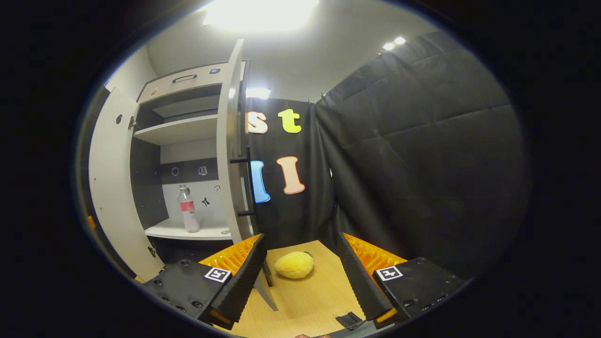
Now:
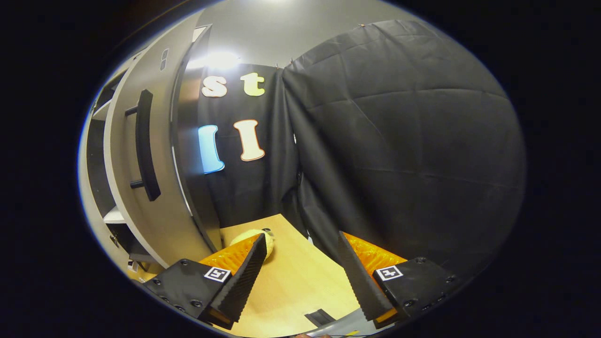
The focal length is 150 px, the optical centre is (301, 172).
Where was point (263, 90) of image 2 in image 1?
[299, 127]
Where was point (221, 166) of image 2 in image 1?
[267, 198]
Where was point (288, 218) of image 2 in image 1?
[325, 243]
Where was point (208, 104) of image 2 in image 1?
[253, 141]
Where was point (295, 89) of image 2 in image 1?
[329, 126]
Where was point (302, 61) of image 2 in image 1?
[332, 96]
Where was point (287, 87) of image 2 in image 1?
[321, 123]
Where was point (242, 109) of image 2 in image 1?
[282, 146]
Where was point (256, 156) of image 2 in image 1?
[297, 190]
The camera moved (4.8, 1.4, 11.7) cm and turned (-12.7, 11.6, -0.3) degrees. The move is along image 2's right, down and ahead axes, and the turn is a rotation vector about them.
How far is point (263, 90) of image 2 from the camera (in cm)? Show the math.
Same point in image 1: (299, 127)
Lens distortion: too large to triangulate
Depth ≈ 100.2 cm
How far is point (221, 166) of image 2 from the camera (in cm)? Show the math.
Same point in image 1: (267, 198)
Lens distortion: too large to triangulate
Depth ≈ 73.9 cm
